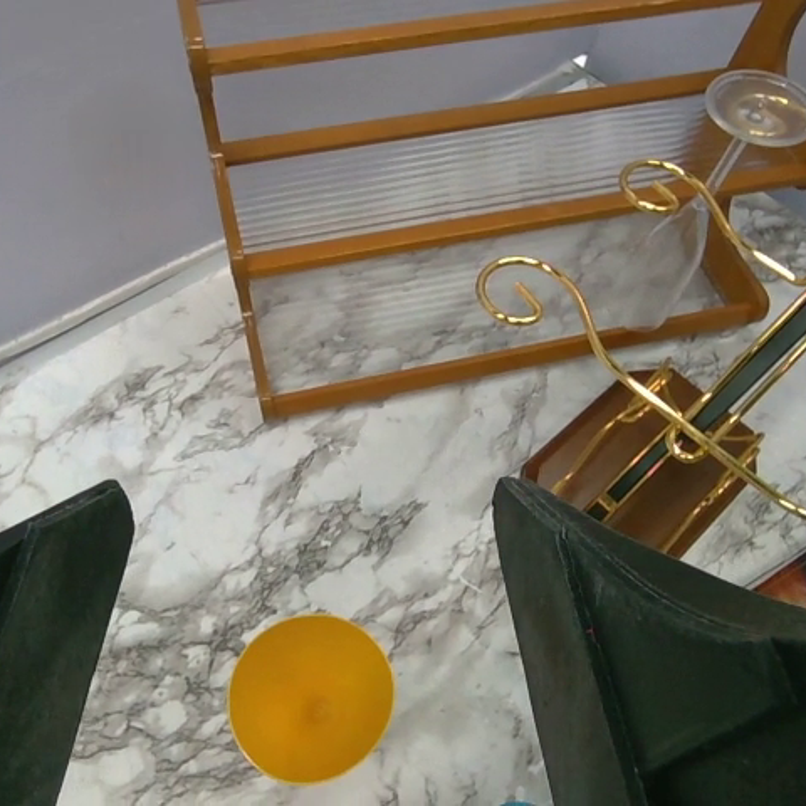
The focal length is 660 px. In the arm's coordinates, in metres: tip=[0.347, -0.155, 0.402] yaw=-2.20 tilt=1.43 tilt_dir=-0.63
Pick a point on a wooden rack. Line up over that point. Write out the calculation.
Wooden rack: at (267, 251)
Where the gripper would land: (328, 690)
Offset right in the image ≈ -0.044 m
Offset up in the image ≈ 0.293 m
Image right, in the arm's axes = (cos(yaw), sin(yaw)) = (cos(-2.20), sin(-2.20)) = (-0.589, -0.808)
Image up, in the arm's axes = (-sin(yaw), cos(yaw)) = (0.808, -0.589)
Move = offset right * image right + offset up * image up = -0.044 * (-0.589, -0.808) + 0.293 * (0.808, -0.589) = (0.263, -0.137) m
Goal = tip + move = (0.347, -0.155) + (0.263, -0.137) = (0.610, -0.292) m
Distance to move = sqrt(0.263^2 + (-0.137)^2) = 0.297 m
Lined up to begin with (within 0.02 m)? 0.297 >= 0.02, so no
